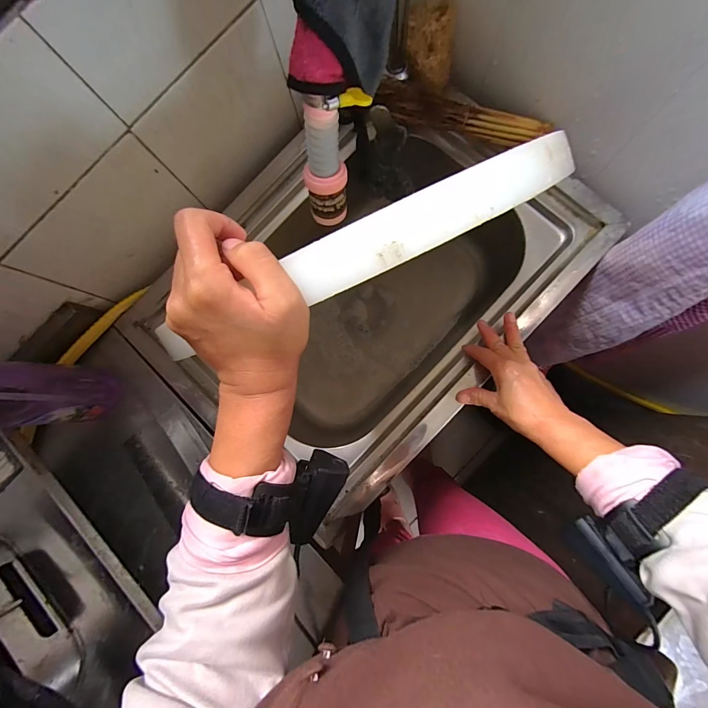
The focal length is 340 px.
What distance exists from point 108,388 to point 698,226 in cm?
68.8

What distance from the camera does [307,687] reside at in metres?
0.201

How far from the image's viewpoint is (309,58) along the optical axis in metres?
0.235

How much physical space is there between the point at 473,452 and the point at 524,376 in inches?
30.70

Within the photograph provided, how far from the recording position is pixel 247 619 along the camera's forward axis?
221 millimetres

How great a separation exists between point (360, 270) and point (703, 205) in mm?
341

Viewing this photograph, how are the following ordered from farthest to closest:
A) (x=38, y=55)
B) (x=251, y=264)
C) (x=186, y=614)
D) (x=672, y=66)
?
(x=672, y=66)
(x=38, y=55)
(x=186, y=614)
(x=251, y=264)

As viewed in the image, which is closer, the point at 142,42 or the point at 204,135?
the point at 142,42

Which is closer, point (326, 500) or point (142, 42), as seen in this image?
point (326, 500)

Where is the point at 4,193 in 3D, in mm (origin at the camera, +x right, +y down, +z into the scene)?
(-328, -150, 323)

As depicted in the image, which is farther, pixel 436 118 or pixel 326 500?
pixel 436 118

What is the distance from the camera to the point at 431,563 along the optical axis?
1.158 feet

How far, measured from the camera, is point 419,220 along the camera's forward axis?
0.206m

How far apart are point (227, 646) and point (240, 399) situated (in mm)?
150

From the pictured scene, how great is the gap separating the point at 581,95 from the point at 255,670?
61.3 cm

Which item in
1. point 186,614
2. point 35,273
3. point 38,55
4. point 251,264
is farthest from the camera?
point 35,273

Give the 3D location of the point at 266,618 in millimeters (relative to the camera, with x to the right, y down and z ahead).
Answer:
(-57, 173, 226)

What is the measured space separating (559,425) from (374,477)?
0.224 meters

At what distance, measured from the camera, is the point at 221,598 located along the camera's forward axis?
21.4cm

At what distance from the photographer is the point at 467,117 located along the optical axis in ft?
1.439

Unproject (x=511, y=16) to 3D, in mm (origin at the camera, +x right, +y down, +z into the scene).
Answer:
(180, -386, 394)

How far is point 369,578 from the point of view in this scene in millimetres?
358

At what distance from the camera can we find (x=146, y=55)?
0.335 meters
